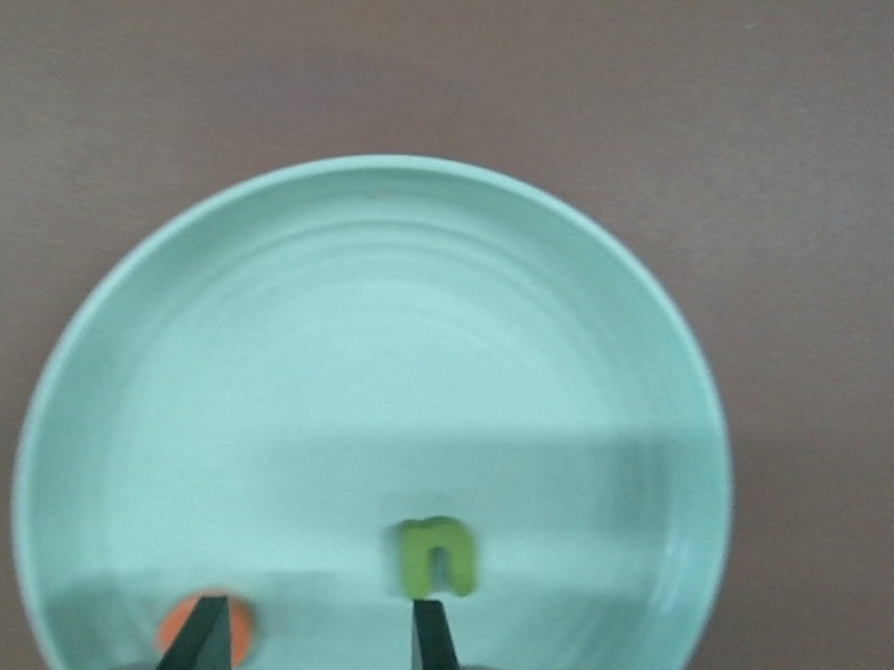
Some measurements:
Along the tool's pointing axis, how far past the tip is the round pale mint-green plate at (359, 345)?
3.8 cm
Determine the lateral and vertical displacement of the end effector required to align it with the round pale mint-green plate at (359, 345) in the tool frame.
right: 0.9 cm, up: 7.2 cm
